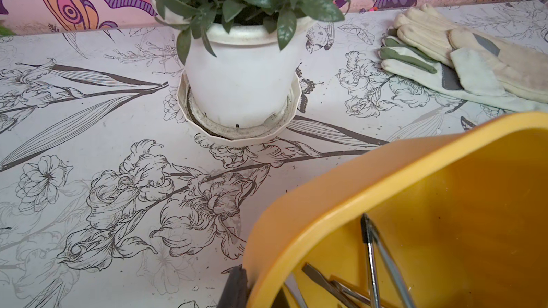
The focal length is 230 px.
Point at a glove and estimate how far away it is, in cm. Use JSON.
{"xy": [403, 62], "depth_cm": 35.2}
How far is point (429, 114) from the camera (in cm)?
32.4
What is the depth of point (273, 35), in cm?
17.2
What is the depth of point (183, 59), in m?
0.167
